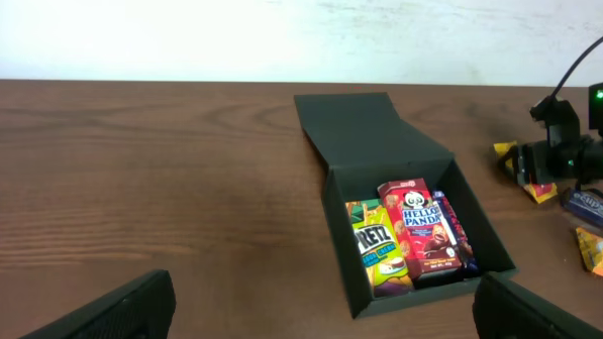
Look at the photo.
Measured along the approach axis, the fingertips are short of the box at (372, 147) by 0.406 m.
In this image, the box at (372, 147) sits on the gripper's right.
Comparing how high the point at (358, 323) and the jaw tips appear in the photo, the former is lower.
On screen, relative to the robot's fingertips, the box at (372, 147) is higher.
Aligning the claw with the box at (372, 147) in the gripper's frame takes 0.079 m right and 0.118 m down.
